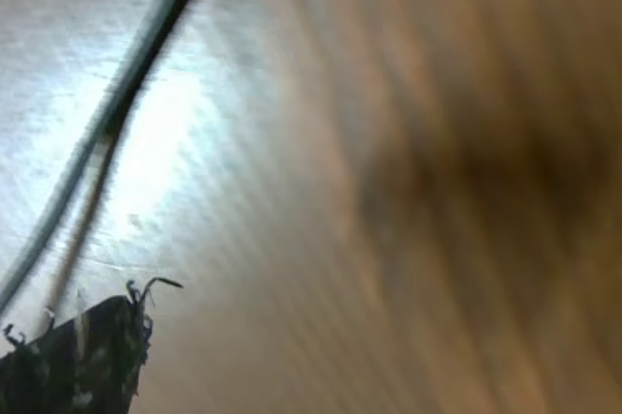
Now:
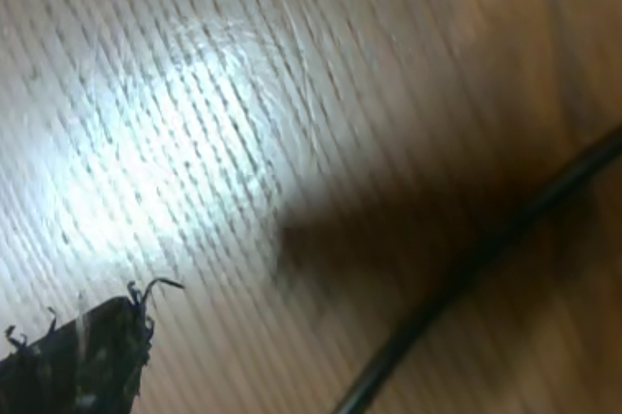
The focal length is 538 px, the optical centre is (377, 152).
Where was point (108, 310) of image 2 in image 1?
on the gripper
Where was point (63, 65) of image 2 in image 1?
out of view
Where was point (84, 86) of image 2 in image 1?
out of view
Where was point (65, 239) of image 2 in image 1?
out of view
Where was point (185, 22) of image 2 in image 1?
out of view
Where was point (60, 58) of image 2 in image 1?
out of view
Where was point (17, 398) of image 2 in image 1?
on the gripper
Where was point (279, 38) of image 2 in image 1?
out of view
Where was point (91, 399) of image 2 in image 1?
on the gripper
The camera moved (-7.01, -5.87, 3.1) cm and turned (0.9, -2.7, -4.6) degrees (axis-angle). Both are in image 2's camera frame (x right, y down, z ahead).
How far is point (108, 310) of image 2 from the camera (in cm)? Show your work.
Match in image 1: it moves with the camera, so can't triangulate
Estimated depth: about 9.0 cm
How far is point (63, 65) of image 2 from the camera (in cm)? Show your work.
Match in image 1: out of view, so can't triangulate
Estimated depth: about 12.1 cm
